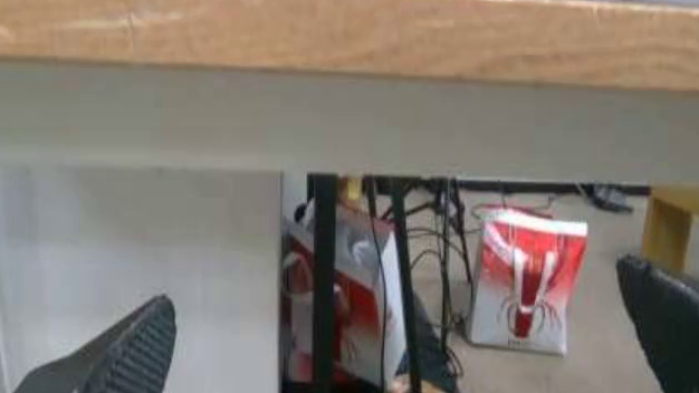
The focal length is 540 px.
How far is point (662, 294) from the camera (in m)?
0.103
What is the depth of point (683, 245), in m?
2.135
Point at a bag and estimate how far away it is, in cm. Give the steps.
Pixel: (532, 255)
Edge pixels: (476, 273), (573, 286)
Size in pixels = sqrt((573 - 476)^2 + (286 - 273)^2) = 98 px
True size ≈ 27.7 cm
Distance from the camera = focal length * true size / size in pixels = 540 * 27.7 / 98 = 152.6 cm
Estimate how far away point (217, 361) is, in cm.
91.5
